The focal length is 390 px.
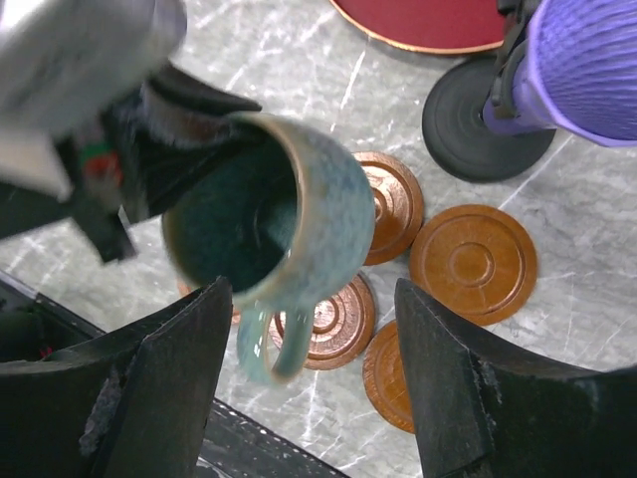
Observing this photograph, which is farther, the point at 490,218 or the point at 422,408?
the point at 490,218

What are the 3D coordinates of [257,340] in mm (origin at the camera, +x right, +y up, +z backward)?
(-34, -51, -193)

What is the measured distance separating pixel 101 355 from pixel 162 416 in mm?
23

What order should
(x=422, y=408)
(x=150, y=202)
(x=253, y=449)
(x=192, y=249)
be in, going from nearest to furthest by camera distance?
(x=422, y=408) < (x=150, y=202) < (x=192, y=249) < (x=253, y=449)

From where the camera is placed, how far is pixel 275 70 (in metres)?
0.412

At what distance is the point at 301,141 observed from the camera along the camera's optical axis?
18.0 cm

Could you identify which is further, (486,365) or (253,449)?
(253,449)

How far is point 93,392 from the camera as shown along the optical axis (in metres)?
0.063

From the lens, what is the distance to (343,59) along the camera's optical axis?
394 millimetres

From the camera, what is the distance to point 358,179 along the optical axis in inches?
8.02

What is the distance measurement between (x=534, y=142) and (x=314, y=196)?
0.256 m

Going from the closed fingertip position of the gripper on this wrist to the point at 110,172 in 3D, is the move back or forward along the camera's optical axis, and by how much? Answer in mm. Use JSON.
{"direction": "back", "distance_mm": 36}

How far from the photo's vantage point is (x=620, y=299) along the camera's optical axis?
12.96 inches

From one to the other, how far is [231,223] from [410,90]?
23.7 centimetres

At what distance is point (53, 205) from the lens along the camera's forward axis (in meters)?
0.128

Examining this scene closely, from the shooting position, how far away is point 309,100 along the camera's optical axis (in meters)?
0.402

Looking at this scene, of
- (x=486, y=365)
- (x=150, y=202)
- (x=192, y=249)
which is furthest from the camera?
(x=192, y=249)

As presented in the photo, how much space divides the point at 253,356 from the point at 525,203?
0.280 meters

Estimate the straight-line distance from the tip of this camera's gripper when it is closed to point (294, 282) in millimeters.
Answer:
32

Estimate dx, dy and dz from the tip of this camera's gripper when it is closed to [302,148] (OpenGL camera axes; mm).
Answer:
(-6, 58, -27)

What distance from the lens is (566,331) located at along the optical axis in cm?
33.9

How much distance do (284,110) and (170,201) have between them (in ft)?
0.806

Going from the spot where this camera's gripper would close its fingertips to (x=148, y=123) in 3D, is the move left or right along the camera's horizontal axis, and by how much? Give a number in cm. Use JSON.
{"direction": "left", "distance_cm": 4.9}

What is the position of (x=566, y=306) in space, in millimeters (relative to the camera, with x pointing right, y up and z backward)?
(210, -60, -339)

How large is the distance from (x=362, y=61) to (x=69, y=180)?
1.119ft

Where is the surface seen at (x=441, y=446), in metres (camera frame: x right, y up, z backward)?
(0.026, -0.047, -0.087)

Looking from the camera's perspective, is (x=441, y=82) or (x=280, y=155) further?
(x=441, y=82)
